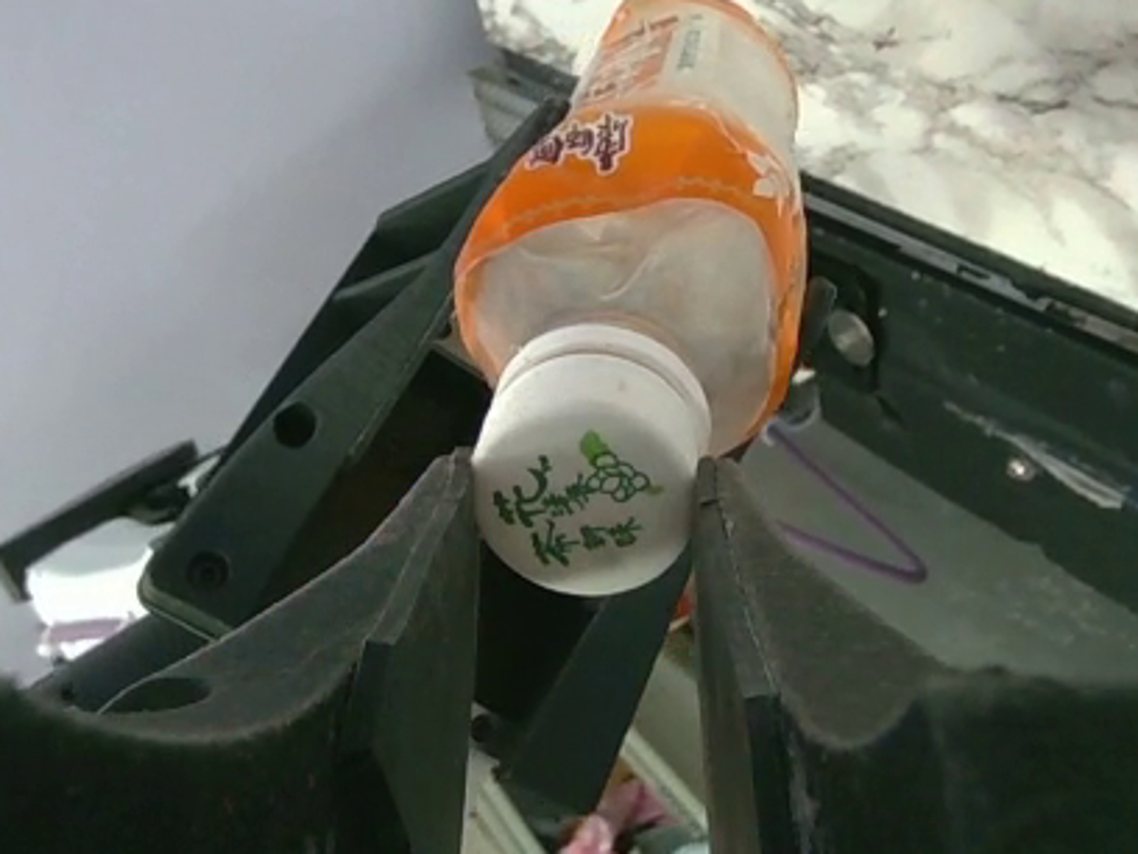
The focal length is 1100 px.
Prompt: Toward the bottle at pixel [628, 274] in the image: is the whitish round plastic cap at pixel [592, 442] moved up or down?
Response: up

Prompt: Does the whitish round plastic cap at pixel [592, 442] span less than 1 centimetre in width? Reply YES or NO.
Response: NO

